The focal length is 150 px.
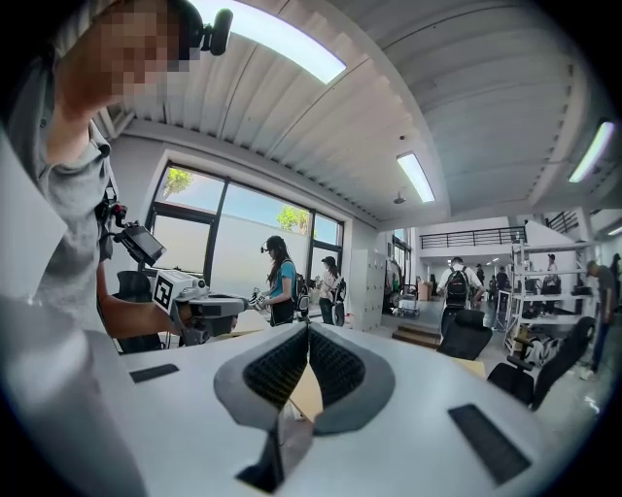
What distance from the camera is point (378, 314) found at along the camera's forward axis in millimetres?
2782

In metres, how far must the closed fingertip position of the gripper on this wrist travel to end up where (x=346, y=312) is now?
2.98

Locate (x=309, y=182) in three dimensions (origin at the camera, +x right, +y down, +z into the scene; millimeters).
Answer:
(-17, -1076, 2229)

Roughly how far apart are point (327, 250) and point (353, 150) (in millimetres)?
1808

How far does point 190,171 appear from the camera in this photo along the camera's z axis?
1.53 meters

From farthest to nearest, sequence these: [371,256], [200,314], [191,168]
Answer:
1. [371,256]
2. [191,168]
3. [200,314]

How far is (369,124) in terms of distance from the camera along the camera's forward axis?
115.1 centimetres

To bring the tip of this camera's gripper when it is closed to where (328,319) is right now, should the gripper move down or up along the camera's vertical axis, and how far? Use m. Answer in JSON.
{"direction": "down", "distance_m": 1.076}

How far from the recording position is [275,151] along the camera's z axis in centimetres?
170.2

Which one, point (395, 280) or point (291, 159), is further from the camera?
point (395, 280)

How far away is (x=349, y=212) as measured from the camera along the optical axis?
2.78m

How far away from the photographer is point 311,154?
171.5 centimetres

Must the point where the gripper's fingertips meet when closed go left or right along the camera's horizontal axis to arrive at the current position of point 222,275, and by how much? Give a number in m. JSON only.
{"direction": "left", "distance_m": 1.198}

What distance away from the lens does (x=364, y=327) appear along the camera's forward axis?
2.52m

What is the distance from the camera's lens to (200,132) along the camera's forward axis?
1.28 meters

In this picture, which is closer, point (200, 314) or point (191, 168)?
point (200, 314)

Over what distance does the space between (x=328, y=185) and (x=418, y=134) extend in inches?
60.07

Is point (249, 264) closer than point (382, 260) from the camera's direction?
Yes

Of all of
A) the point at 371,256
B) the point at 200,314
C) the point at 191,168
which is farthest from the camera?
the point at 371,256

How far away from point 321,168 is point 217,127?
4.787ft

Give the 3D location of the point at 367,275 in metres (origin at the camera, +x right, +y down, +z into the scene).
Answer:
(1.035, 0.474, 2.537)

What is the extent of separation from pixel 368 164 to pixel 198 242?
2.48m

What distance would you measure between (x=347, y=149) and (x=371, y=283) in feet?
7.39

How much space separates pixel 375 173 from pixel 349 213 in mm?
1028

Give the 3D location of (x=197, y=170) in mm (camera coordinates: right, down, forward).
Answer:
(-1550, -1085, 1583)

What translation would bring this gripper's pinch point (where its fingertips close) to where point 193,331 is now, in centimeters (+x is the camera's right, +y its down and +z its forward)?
(-20.7, 9.8, 9.9)

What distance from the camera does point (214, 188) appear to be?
1.75 metres
